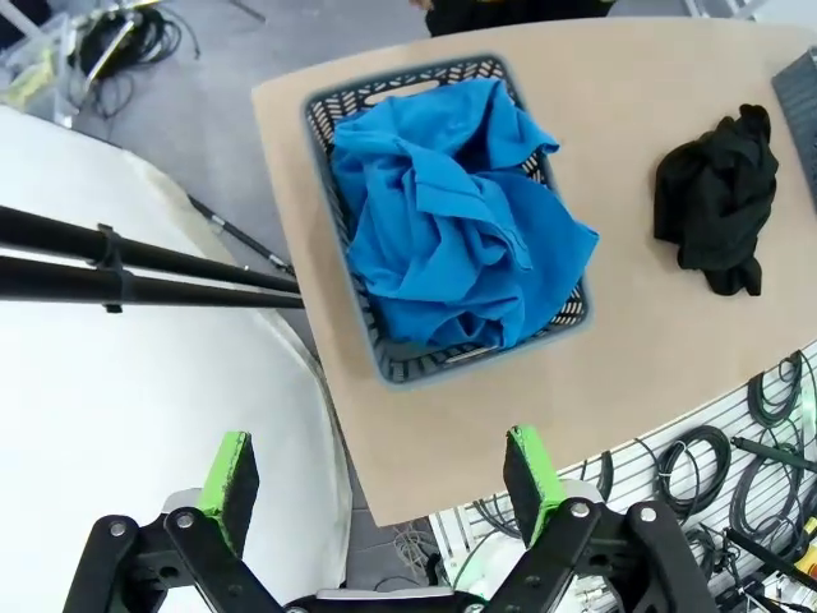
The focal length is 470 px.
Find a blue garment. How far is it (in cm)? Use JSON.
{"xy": [460, 217], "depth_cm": 37.6}
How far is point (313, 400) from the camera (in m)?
1.254
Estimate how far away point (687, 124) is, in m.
0.569
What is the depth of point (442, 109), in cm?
43.7
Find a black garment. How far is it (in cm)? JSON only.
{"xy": [718, 197], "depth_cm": 48.2}
